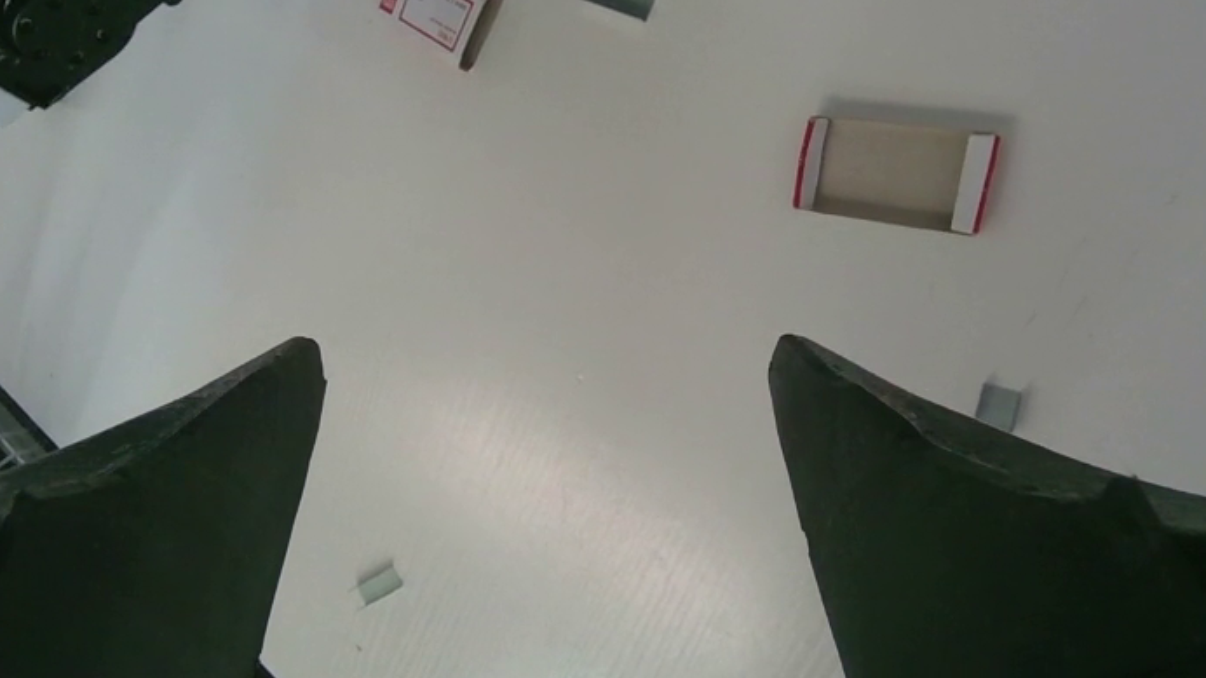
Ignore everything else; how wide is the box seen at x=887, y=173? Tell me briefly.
Just about 3.8 cm.
